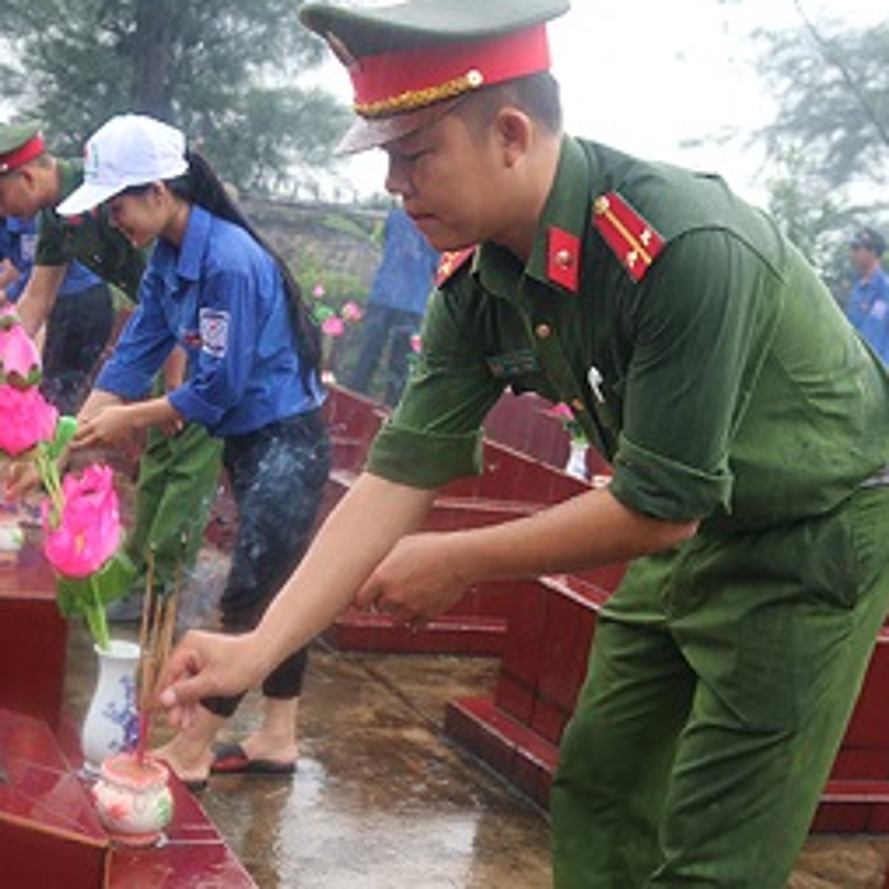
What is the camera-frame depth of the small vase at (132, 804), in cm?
244.3
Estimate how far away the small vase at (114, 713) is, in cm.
310.2
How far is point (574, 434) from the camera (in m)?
7.12
